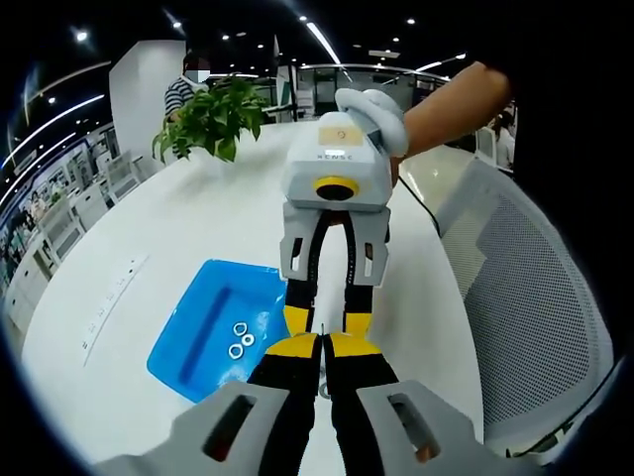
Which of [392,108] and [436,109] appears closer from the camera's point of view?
[392,108]

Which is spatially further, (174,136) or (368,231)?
(174,136)

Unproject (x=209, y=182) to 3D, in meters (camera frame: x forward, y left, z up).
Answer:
(0.600, 0.368, 0.185)

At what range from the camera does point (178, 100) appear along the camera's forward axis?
91.5cm

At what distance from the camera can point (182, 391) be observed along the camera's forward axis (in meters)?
0.117

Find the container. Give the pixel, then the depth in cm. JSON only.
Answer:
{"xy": [198, 336], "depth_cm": 20.7}

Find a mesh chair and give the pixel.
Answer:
(535, 297)

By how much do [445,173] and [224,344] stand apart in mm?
3399

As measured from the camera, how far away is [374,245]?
0.163 meters

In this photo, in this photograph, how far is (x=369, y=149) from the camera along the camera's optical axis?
0.105 m

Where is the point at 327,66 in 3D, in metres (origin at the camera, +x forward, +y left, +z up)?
(4.405, -0.161, 4.823)

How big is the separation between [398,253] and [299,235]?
20.9cm

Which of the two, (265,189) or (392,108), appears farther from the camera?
(265,189)

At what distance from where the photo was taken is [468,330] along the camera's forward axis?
202mm

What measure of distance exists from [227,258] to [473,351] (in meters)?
0.387

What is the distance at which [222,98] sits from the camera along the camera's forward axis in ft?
1.575

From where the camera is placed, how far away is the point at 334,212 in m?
0.175

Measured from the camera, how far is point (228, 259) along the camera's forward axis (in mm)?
324

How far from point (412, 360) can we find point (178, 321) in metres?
0.264
